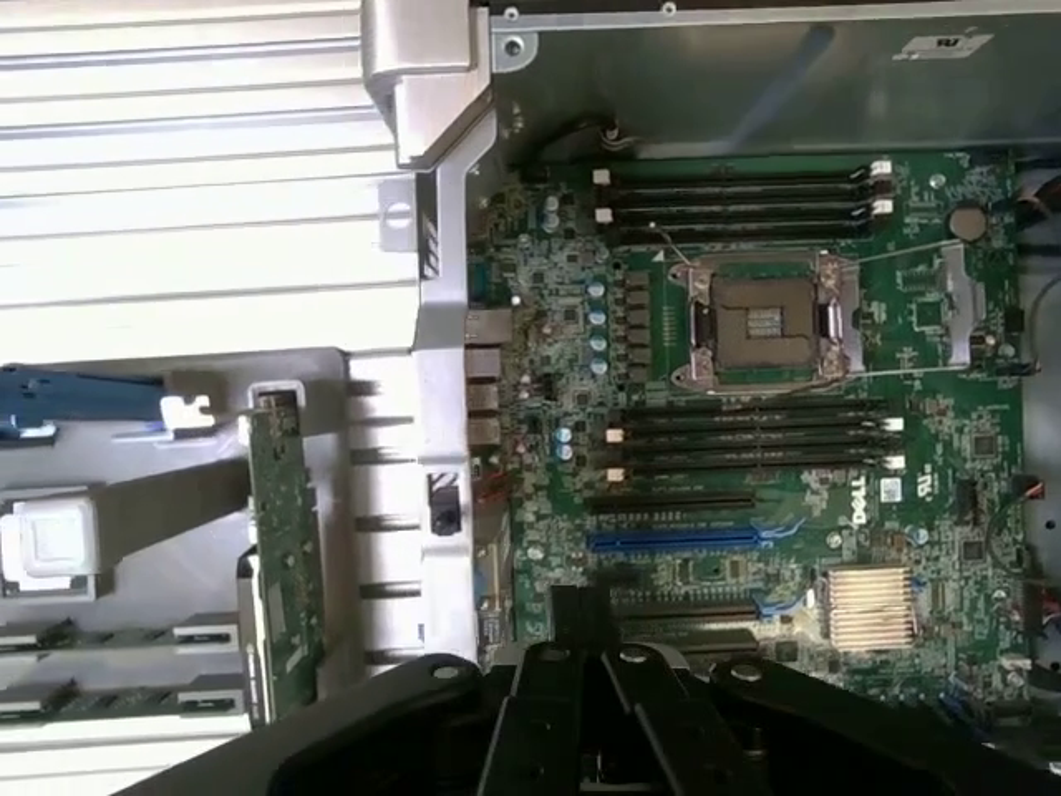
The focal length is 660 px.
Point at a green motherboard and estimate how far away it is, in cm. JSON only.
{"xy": [756, 435], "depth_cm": 35.5}
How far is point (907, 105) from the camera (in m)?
0.299
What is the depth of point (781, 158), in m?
0.352
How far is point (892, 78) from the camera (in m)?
0.271
